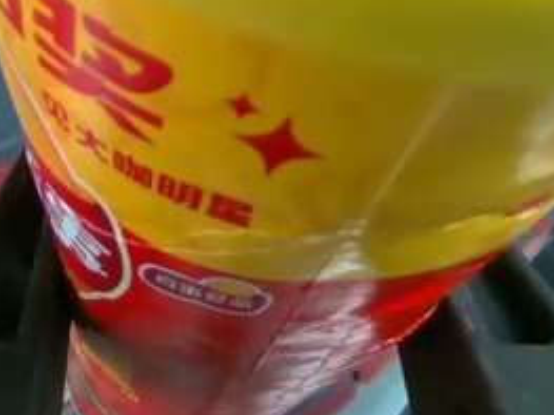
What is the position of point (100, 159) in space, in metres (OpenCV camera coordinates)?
(-0.015, -0.004, 0.056)

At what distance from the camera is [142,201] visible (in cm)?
5.9

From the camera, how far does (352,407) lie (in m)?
1.152

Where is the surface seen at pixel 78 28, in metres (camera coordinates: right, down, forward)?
(-0.013, -0.012, 0.044)

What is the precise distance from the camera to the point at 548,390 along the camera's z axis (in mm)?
80

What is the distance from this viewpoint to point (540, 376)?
0.267 ft

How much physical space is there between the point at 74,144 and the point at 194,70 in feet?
0.057

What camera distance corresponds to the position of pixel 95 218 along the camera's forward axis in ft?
0.213

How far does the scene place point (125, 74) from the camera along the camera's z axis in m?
0.046

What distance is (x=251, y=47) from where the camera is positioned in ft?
0.137

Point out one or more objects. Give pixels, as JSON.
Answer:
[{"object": "yellow-lidded red chip can", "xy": [338, 34]}]

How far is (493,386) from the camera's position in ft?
0.261
